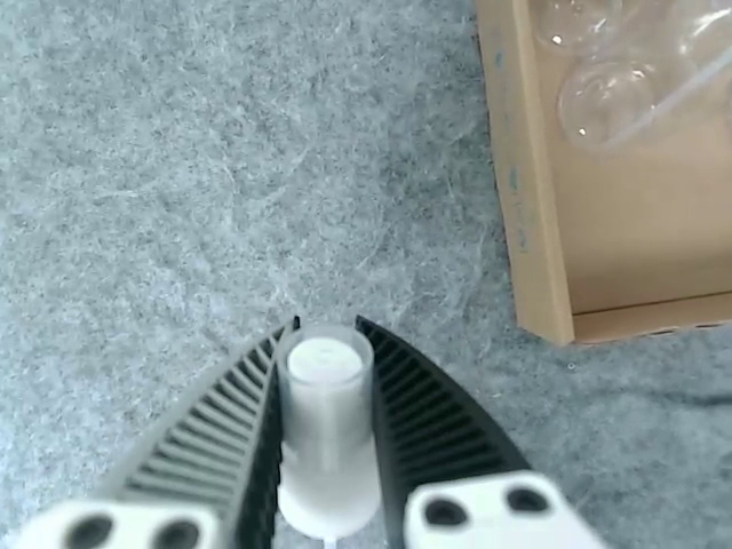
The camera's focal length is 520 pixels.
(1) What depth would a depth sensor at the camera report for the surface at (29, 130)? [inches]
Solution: 10.3 in.
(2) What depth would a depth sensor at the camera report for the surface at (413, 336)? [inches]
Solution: 9.7 in.
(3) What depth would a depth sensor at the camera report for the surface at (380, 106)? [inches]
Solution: 10.1 in.
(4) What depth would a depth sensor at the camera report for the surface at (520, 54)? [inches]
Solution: 7.7 in.
